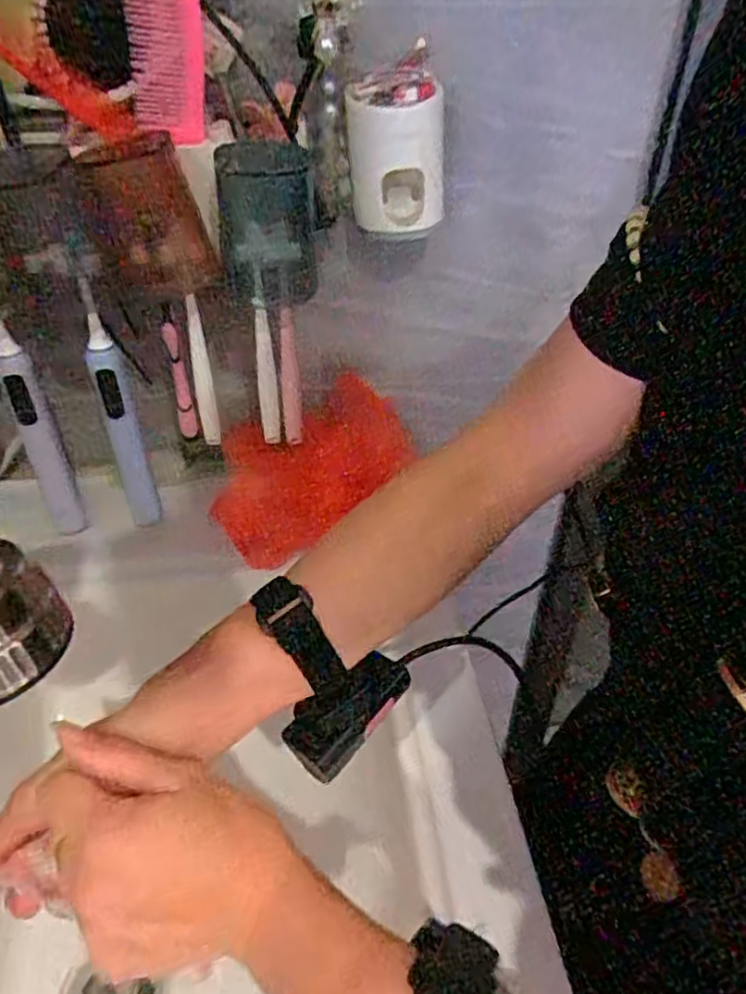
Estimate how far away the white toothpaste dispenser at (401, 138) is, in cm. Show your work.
Endpoints: (419, 39), (419, 236)
Actual span ~ 14.6 cm
Apparent span = 236 - 39 = 197 px
Focal length ~ 660 px
Depth = focal length * actual span / apparent span = 660 * 14.6 / 197 = 48.9 cm
